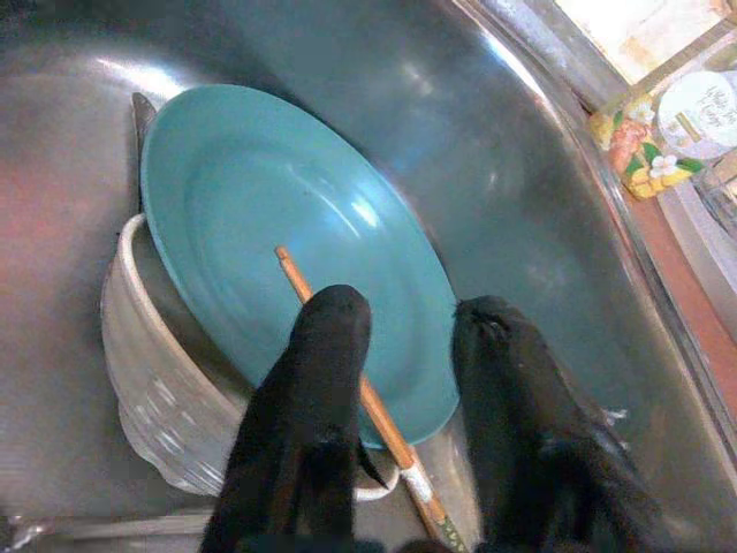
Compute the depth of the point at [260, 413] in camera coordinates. about 68mm
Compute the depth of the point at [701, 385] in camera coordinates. about 235mm
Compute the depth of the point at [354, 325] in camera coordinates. about 86mm
